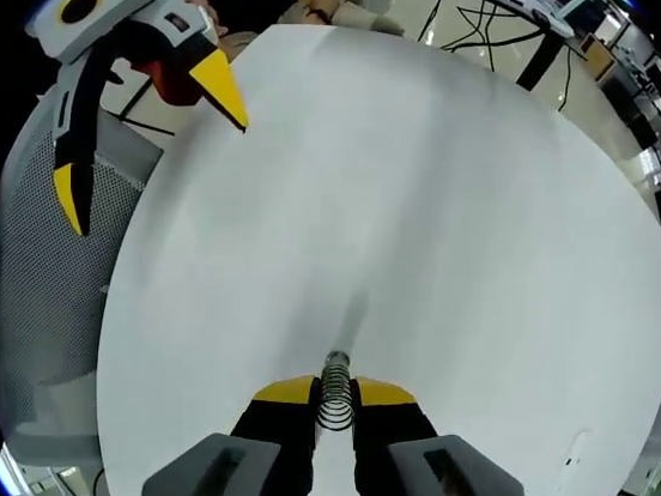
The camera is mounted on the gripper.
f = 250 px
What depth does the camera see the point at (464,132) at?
21.6 cm.

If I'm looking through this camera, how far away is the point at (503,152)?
21.0 cm.

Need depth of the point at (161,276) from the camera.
19.1 cm.

